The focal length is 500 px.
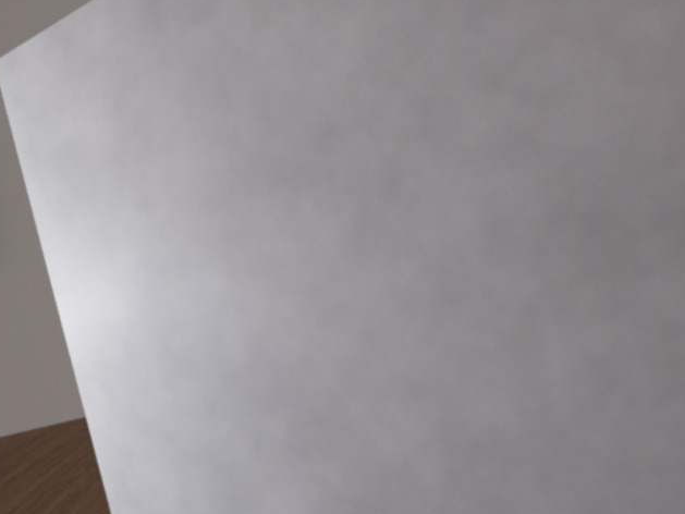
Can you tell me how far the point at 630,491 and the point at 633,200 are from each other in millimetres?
128

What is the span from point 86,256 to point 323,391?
0.195 meters

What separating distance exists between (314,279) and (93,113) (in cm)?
18.9

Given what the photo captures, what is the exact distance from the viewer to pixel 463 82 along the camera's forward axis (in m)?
0.229

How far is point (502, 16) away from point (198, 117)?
172 millimetres

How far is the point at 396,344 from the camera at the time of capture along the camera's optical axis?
10.25 inches

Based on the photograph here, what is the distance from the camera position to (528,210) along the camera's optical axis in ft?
0.739

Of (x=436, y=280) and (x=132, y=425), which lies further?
(x=132, y=425)

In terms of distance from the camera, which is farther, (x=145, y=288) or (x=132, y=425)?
(x=132, y=425)

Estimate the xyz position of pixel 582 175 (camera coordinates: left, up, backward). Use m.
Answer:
(-0.102, 0.035, -0.215)

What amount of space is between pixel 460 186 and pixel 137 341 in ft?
0.775

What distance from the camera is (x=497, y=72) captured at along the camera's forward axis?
0.223 meters

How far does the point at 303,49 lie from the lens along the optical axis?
0.260 m

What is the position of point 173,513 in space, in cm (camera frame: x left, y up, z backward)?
(11.6, -17.7, -34.6)

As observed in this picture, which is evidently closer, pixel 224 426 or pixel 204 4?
pixel 204 4

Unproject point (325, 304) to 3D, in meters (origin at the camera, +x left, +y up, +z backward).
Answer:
(0.009, -0.026, -0.275)

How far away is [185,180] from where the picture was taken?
0.303 m

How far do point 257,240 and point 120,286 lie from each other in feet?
0.384

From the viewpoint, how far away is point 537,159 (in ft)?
0.725

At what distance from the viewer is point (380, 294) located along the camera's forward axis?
0.854 ft

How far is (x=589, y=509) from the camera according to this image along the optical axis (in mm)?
232

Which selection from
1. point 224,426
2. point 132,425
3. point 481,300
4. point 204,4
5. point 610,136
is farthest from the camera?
point 132,425

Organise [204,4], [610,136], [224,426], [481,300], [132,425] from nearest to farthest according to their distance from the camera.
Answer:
[610,136]
[481,300]
[204,4]
[224,426]
[132,425]
